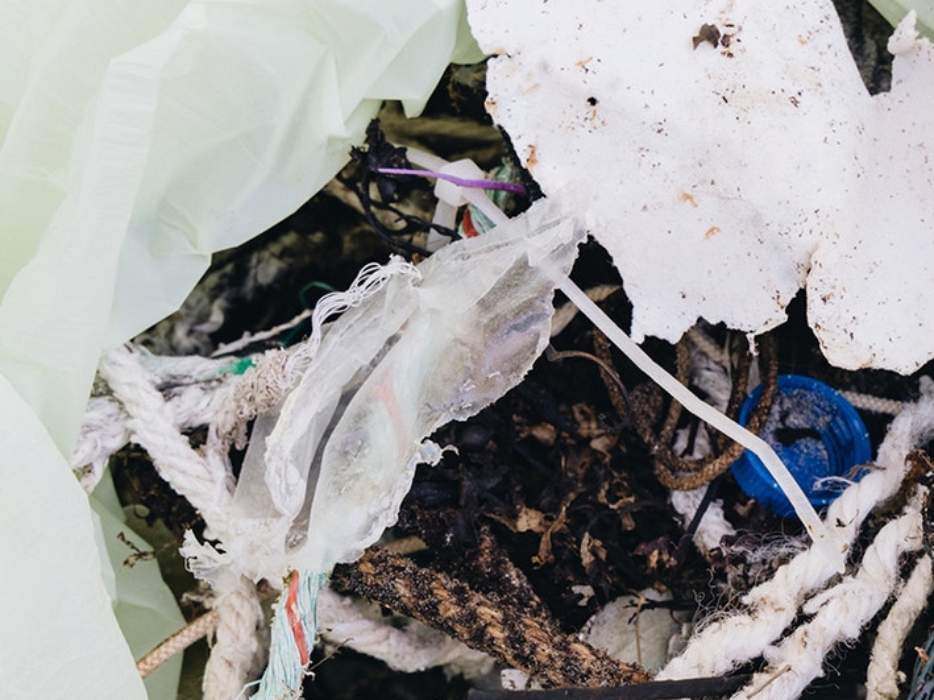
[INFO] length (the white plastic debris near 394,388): 0.10 m
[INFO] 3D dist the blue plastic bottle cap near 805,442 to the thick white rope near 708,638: 0.07 m
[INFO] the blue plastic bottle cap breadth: 0.03 m
